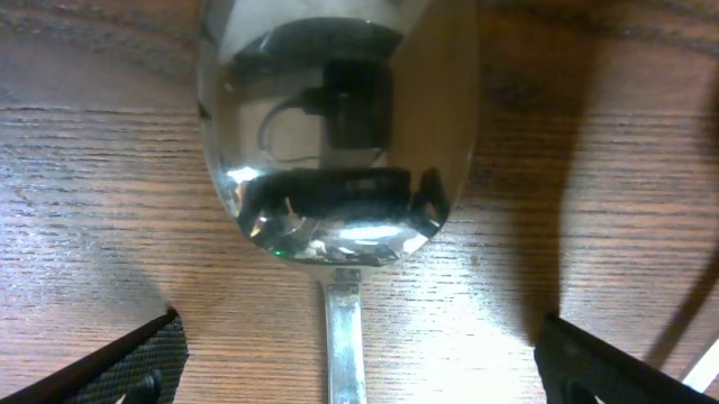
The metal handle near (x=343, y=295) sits 1.4 cm from the gripper's fingertips.
